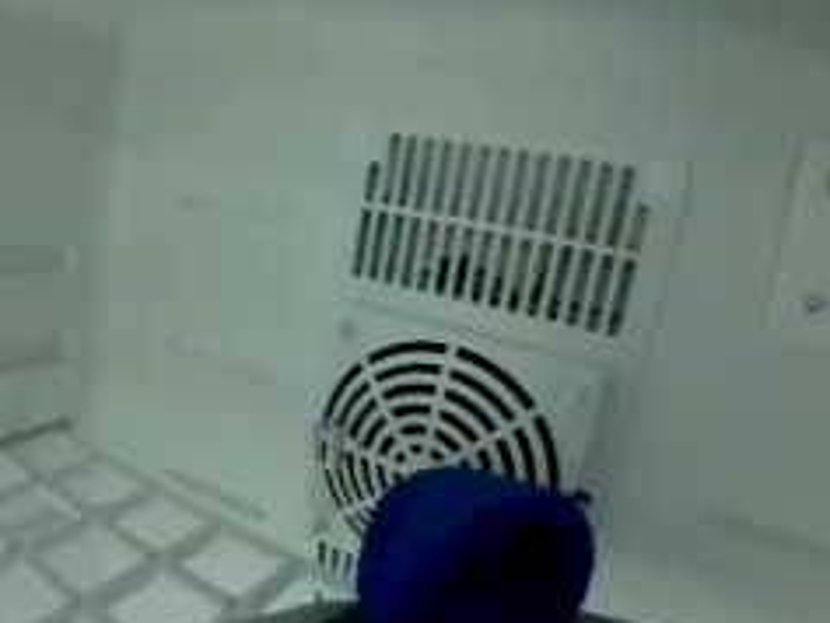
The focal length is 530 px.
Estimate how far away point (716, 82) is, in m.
0.120
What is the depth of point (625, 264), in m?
0.140
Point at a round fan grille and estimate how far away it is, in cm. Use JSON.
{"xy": [425, 404], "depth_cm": 15.8}
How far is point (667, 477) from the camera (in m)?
0.148
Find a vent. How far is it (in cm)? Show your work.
Location: (534, 236)
Edge pixels: (363, 213), (647, 253)
Apparent size = √((647 − 363)² + (253 − 213)²) = 287 px
Actual size ≈ 8.6 cm
Distance = focal length × actual size ÷ apparent size = 530 × 8.6 ÷ 287 = 15.9 cm
